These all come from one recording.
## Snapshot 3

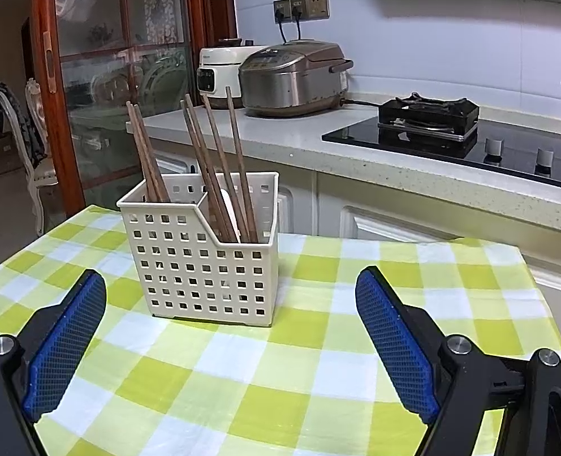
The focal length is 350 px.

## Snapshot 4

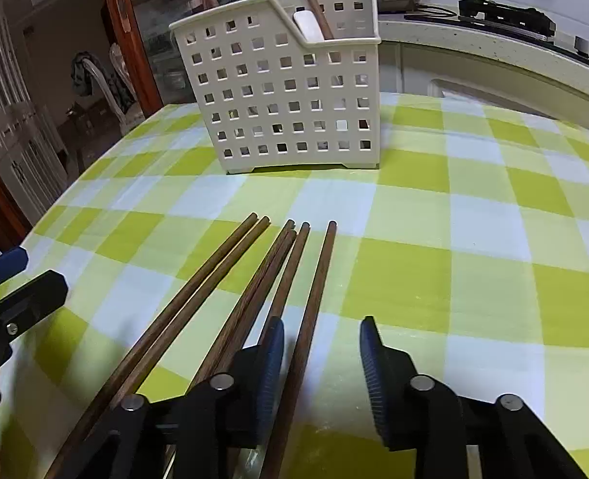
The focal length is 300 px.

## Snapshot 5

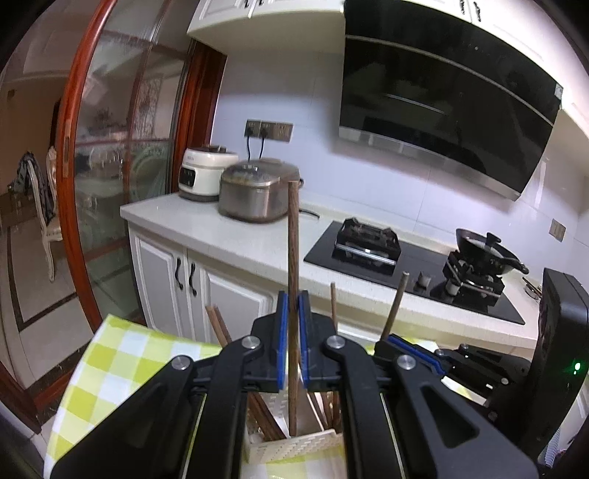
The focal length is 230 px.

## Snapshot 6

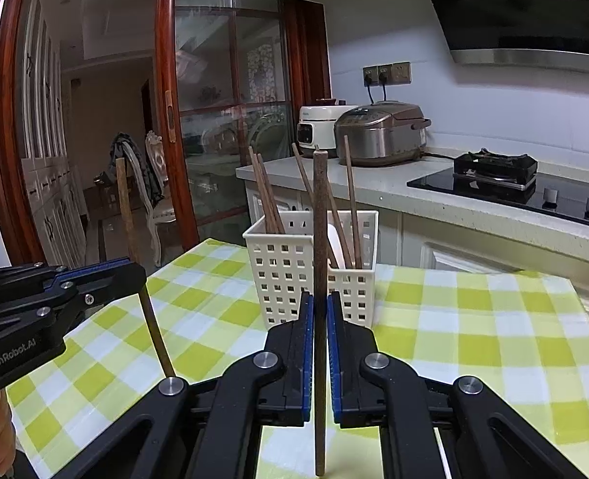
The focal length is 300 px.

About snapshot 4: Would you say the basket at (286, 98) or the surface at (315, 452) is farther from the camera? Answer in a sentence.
Comparing the surface at (315, 452) and the basket at (286, 98), the more distant object is the basket at (286, 98).
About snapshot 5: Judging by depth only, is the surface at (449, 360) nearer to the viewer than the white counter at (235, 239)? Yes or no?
Yes
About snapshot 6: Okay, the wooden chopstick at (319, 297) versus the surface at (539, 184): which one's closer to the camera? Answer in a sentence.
The wooden chopstick at (319, 297) and the surface at (539, 184) differ in depth, and the closer of them is the wooden chopstick at (319, 297).
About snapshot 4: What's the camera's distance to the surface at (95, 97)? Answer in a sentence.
Relative to the camera, the surface at (95, 97) sits at a depth of 4136 mm.
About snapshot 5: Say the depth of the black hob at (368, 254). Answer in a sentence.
The depth of the black hob at (368, 254) is 686 mm.
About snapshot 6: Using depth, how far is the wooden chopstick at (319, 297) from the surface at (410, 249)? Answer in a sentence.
The wooden chopstick at (319, 297) and the surface at (410, 249) are 617 mm apart.
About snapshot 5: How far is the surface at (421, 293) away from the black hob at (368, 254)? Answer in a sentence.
The distance from the surface at (421, 293) to the black hob at (368, 254) is 216 mm.
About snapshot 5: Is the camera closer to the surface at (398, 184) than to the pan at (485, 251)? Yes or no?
No
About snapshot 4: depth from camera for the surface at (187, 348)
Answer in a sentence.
The scene depth at the surface at (187, 348) is 152 mm.
